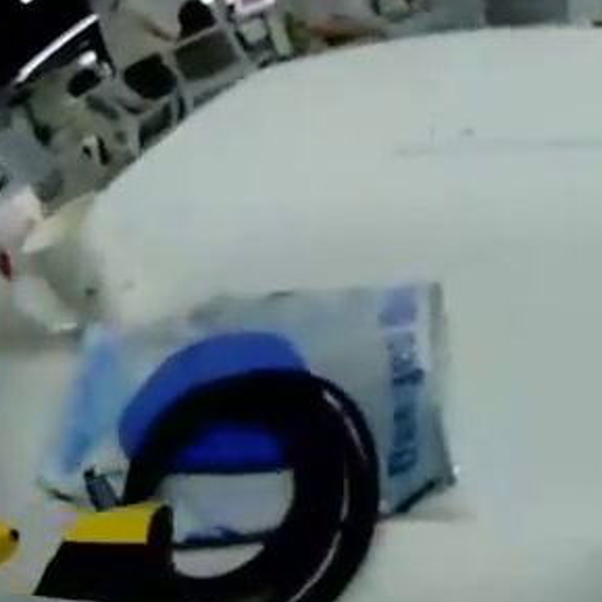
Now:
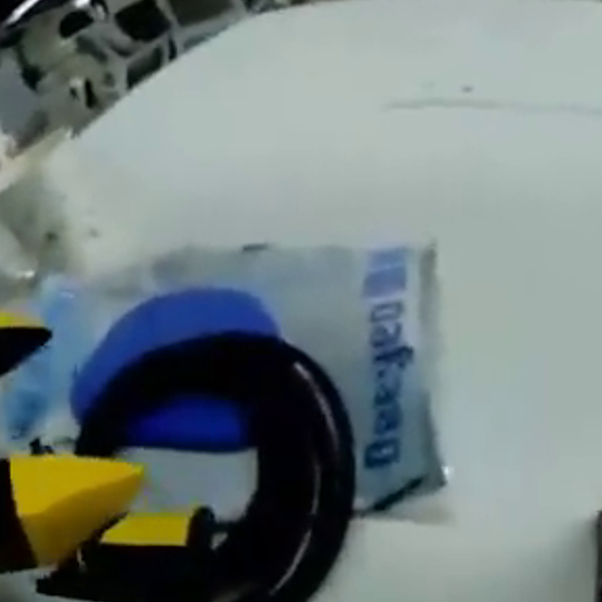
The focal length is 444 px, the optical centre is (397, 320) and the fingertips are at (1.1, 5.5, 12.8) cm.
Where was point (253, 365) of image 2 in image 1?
[283, 396]
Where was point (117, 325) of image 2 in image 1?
[159, 369]
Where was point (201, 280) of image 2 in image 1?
[234, 325]
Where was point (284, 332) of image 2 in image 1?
[311, 365]
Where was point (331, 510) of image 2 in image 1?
[359, 516]
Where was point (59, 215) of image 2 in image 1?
[98, 273]
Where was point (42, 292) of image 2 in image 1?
[85, 343]
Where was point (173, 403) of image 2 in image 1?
[211, 433]
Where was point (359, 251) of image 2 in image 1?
[377, 290]
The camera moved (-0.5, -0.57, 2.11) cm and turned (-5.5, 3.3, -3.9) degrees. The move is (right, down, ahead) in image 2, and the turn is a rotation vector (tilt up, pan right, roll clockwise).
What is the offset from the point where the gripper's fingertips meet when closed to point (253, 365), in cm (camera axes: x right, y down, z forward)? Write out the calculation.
Same point in image 1: (283, 396)
Lens distortion: small
Corrected for the turn = (283, 396) rotated by (5.5, -3.3, 3.9) degrees = (253, 345)
Parallax in y = 345 - 365 = -20 px
Pixels from centre = 345 - 320 = 25 px
Depth = (focal length × move down - pixels from centre × move ahead) / parallax = (444 × (-0.57) - 25 × 2.11) / (-20) = (-253.08 - 52.75) / (-20) = -305.83 / (-20) = 15.3 cm
Right of the camera ≈ -5.2 cm
Down from the camera ≈ 1.6 cm
From the fingertips = (right, down, depth) - fingertips = (-5.2, 1.6, 15.3) - (1.1, 5.5, 12.8) = (-6.3, -3.9, 2.5) cm
Is that point where the fingertips would close? no
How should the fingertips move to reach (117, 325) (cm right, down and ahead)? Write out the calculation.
Same point in image 1: (159, 369)
Lens distortion: too large to triangulate
Depth ≈ 17.7 cm
Right of the camera ≈ -13.0 cm
Down from the camera ≈ 0.2 cm
From the fingertips = (right, down, depth) - fingertips = (-13.0, 0.2, 17.7) - (1.1, 5.5, 12.8) = (-14.1, -5.3, 4.9) cm
Is that point where the fingertips would close? no
